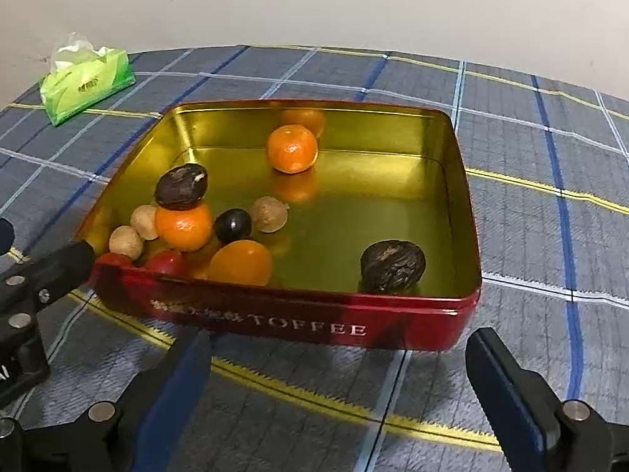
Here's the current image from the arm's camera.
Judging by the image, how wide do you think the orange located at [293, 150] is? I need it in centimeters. roughly 4.0 cm
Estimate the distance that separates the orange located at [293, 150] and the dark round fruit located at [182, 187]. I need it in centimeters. roughly 9.9 cm
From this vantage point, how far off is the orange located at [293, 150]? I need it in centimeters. roughly 29.1 cm
